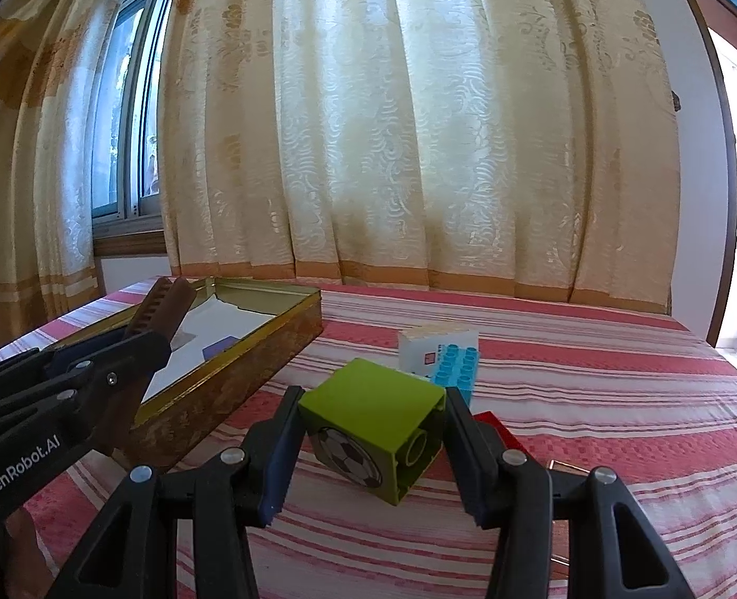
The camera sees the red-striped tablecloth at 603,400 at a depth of 23.3 cm.
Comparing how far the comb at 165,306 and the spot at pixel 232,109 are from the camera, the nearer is the comb at 165,306.
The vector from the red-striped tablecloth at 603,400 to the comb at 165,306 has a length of 34.7 cm.
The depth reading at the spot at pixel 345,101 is 49.7 cm.
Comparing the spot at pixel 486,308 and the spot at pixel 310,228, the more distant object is the spot at pixel 310,228.
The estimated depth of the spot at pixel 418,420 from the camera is 8.8 cm.
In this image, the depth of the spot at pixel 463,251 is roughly 52.3 cm.
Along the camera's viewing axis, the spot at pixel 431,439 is 9.8 cm out.
